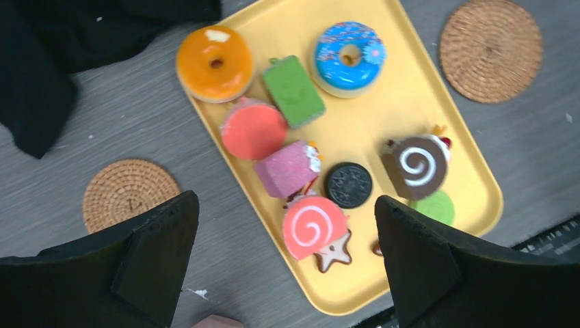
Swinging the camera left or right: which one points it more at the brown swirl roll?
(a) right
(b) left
a
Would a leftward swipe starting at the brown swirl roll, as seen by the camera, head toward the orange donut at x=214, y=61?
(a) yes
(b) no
a
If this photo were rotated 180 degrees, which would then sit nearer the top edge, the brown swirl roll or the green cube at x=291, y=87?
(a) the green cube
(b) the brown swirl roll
b
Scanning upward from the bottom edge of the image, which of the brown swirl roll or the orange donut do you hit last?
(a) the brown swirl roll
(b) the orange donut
b
